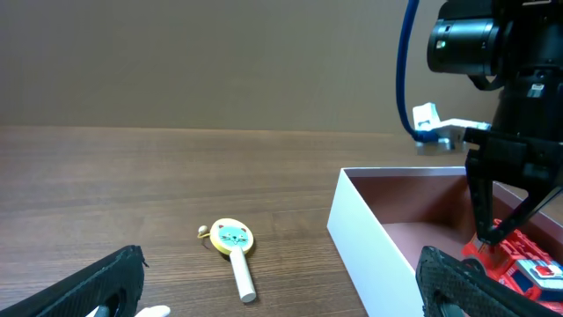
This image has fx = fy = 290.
If this picture were rotated 180 degrees, would the red plastic toy truck near 513,262 end up to the left or right of the cat-faced rattle near 231,238?
=> Left.
Does nudging the cat-faced rattle near 231,238 on its right side, as the camera sees it, move it closer or farther, relative to the red plastic toy truck near 513,262?
=> Farther.
